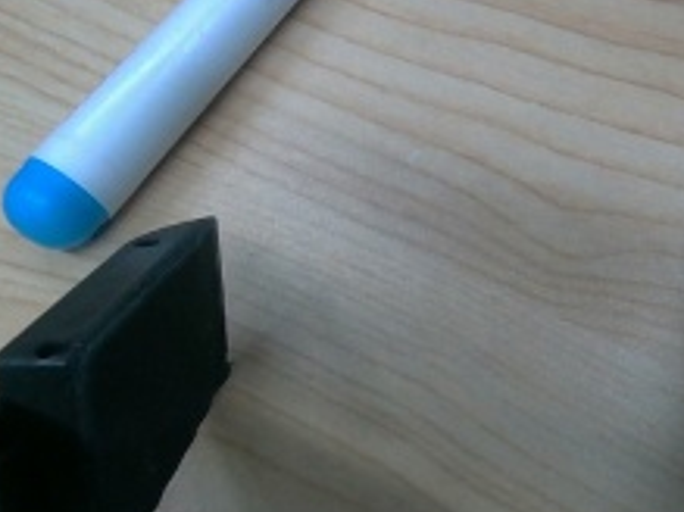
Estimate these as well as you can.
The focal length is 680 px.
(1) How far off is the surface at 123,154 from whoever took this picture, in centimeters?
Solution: Roughly 11.3 centimeters
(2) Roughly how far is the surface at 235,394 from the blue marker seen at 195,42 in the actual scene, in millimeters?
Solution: Roughly 60 millimeters
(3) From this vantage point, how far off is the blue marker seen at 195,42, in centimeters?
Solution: Roughly 11.9 centimeters
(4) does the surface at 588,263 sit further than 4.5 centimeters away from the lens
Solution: Yep
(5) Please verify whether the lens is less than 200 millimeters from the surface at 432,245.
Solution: Yep
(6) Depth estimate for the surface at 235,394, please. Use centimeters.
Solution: Roughly 10.5 centimeters
